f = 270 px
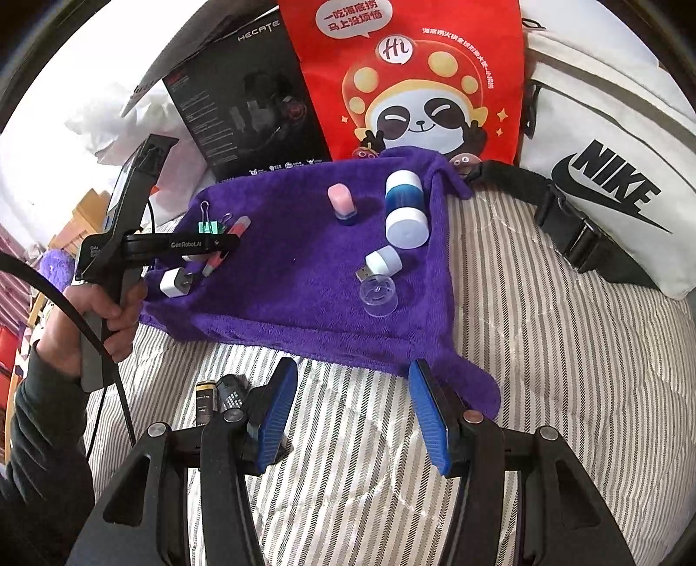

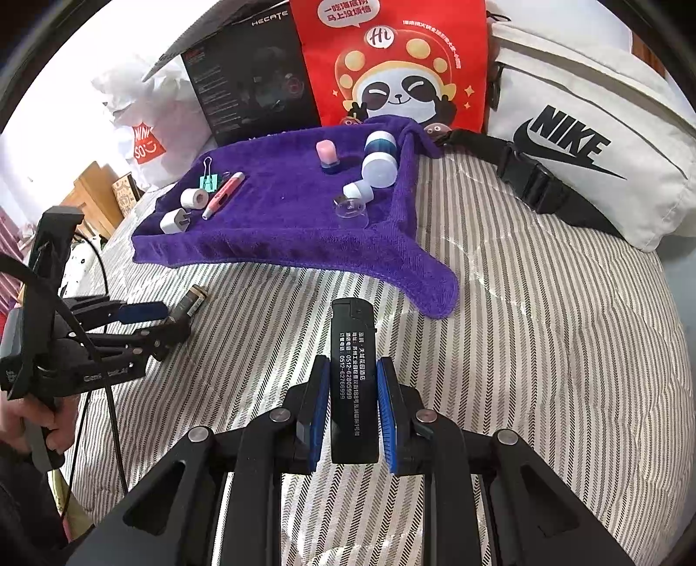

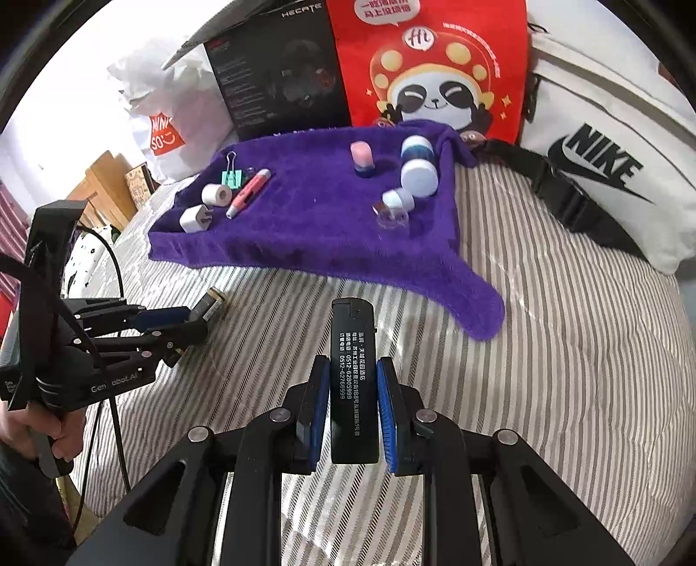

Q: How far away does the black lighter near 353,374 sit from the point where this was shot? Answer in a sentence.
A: From where the picture was taken, the black lighter near 353,374 is about 11.4 centimetres away.
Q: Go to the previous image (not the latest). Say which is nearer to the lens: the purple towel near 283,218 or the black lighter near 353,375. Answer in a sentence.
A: Comparing the purple towel near 283,218 and the black lighter near 353,375, the smaller distance from the camera belongs to the black lighter.
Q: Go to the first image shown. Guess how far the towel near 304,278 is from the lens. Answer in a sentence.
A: The towel near 304,278 has a depth from the camera of 23.5 centimetres.
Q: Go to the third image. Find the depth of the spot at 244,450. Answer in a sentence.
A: The picture puts the spot at 244,450 at a depth of 6.0 centimetres.
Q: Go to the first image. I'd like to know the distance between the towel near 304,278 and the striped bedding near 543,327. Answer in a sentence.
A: The towel near 304,278 and the striped bedding near 543,327 are 20.4 centimetres apart.
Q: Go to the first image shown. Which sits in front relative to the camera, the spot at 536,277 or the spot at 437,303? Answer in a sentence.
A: The spot at 536,277 and the spot at 437,303 differ in depth, and the closer of them is the spot at 437,303.
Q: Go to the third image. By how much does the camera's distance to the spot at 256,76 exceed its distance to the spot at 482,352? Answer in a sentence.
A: From the camera, the spot at 256,76 is more distant than the spot at 482,352 by 11.8 centimetres.
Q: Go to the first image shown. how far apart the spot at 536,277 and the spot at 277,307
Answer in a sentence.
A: The direct distance between the spot at 536,277 and the spot at 277,307 works out to 22.5 centimetres.
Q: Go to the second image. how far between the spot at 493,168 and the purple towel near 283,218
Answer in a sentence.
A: The segment joining the spot at 493,168 and the purple towel near 283,218 has a length of 25.2 centimetres.
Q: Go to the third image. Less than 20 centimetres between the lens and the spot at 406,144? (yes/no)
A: no
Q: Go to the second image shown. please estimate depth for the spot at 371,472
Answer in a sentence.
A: The distance between the lens and the spot at 371,472 is 12.6 centimetres.
